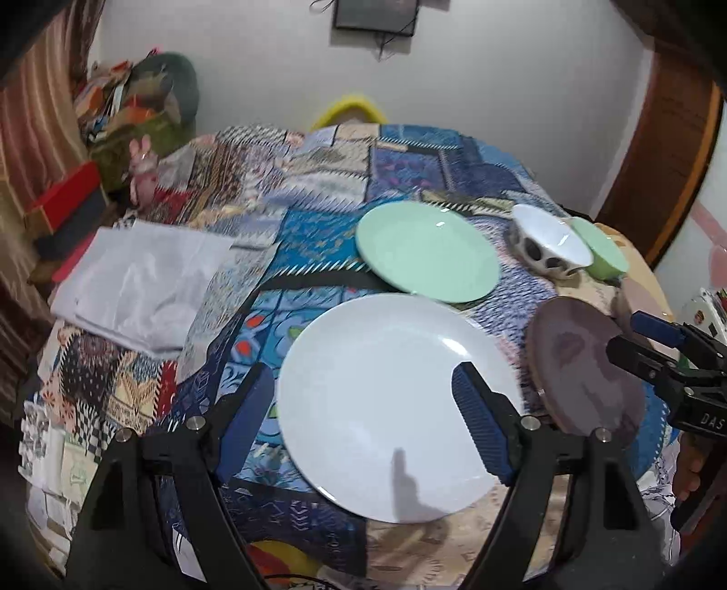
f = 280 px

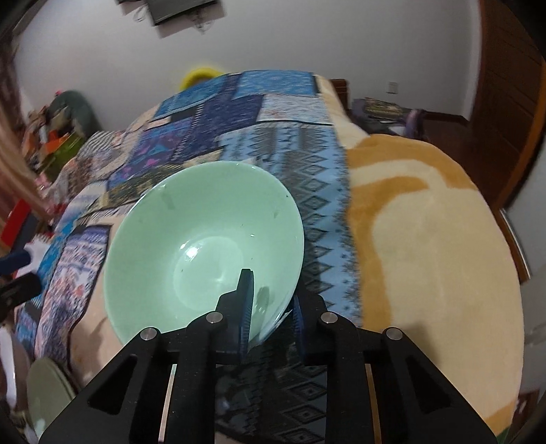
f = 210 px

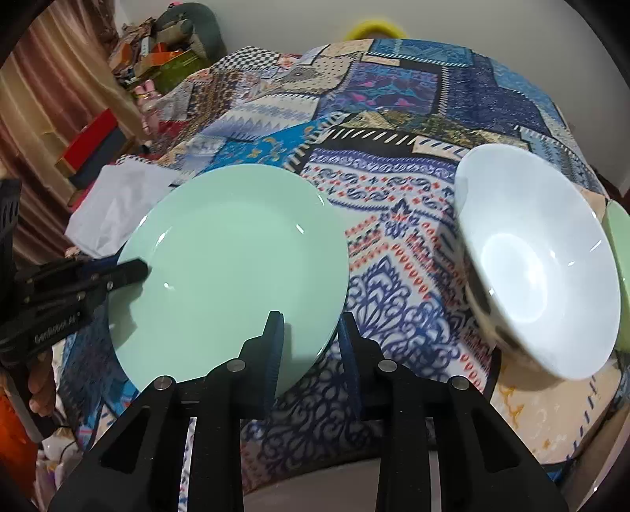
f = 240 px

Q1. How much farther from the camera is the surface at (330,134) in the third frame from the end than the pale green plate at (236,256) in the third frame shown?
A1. 23.3 inches

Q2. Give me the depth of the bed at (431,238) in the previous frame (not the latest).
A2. 4.9 inches

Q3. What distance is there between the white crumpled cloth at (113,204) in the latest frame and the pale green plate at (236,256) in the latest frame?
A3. 21.8 inches

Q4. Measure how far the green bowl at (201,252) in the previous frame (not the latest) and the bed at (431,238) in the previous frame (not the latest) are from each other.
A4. 7.1 inches

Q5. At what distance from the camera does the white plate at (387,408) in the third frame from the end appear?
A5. 7.9 inches

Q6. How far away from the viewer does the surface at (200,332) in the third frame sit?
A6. 5.4 inches

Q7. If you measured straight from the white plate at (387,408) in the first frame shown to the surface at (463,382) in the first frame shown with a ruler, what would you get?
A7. 4.7 inches

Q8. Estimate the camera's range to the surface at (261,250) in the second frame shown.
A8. 6.0 inches

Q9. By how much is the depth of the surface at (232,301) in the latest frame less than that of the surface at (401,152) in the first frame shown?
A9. 22.1 inches

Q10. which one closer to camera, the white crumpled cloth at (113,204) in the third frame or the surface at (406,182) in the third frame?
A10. the surface at (406,182) in the third frame

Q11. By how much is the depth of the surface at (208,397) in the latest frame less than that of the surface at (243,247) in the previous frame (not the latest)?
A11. 4.0 inches

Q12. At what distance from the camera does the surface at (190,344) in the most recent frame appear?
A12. 5.3 inches

